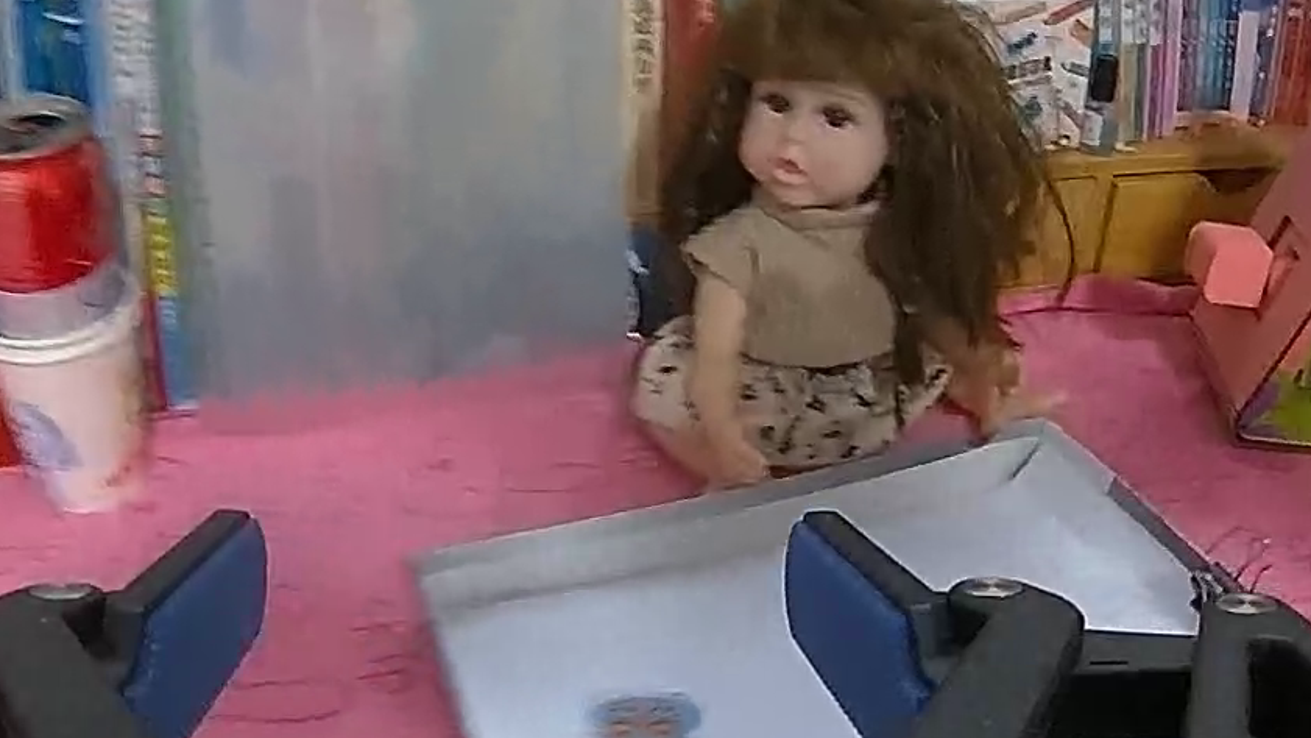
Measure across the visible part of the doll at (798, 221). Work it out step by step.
Actual span ≈ 17.8 cm
Edges: (663, 208), (1026, 245)
Span in the image = √((1026 − 663)² + (245 − 208)²) = 365 px
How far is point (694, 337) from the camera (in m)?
0.531
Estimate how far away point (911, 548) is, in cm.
47.6
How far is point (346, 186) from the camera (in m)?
0.561
